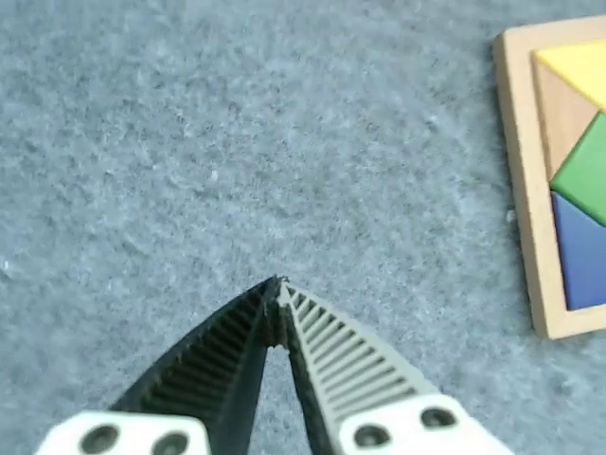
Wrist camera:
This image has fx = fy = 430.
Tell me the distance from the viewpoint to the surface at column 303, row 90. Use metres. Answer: 0.164 m or so.
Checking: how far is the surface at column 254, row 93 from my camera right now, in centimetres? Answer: About 16.3 cm.
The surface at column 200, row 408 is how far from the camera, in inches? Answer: I'd say 3.2 in.
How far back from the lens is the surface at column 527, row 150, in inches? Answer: I'd estimate 6.4 in.
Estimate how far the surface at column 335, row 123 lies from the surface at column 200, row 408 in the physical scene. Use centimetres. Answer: Somewhere around 11.7 cm.
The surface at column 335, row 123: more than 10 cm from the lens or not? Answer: yep
